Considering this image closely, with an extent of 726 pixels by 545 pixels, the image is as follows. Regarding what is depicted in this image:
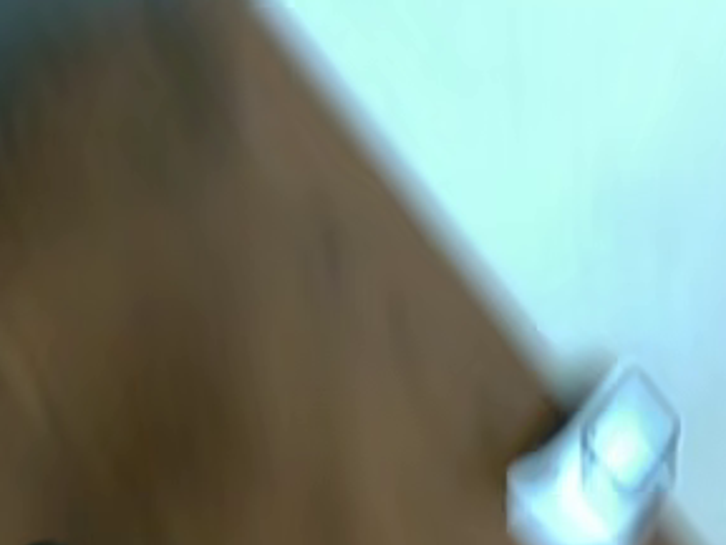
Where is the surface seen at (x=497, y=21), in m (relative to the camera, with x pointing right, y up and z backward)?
(0.093, 0.171, -0.558)

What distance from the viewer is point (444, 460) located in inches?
22.38

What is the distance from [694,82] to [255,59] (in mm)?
310

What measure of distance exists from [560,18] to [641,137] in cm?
9.6

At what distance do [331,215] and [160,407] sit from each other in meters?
0.197

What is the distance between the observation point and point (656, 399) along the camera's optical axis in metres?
0.596

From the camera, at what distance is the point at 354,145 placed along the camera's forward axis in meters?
0.640

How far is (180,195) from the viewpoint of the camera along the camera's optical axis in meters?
0.532

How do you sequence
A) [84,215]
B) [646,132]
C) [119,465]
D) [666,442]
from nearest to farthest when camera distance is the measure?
[119,465]
[84,215]
[646,132]
[666,442]

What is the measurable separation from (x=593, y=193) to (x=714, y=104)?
10.8 cm

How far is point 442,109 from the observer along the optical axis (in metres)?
0.617

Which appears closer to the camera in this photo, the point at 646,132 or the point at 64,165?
the point at 64,165

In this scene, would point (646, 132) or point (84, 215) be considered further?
point (646, 132)

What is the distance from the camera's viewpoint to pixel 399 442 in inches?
21.76

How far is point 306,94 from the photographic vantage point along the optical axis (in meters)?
0.632

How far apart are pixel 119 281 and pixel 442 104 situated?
0.269m

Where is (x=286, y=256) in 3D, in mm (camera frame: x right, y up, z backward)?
(-50, 11, -560)

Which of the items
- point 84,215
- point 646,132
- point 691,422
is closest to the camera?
point 84,215

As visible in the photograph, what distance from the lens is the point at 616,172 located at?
56.6 centimetres

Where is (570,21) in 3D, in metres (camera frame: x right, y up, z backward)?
(0.137, 0.165, -0.531)

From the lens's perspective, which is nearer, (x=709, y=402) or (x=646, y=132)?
(x=646, y=132)

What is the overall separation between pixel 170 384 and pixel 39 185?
0.132m

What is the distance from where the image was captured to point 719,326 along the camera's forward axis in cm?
58.1
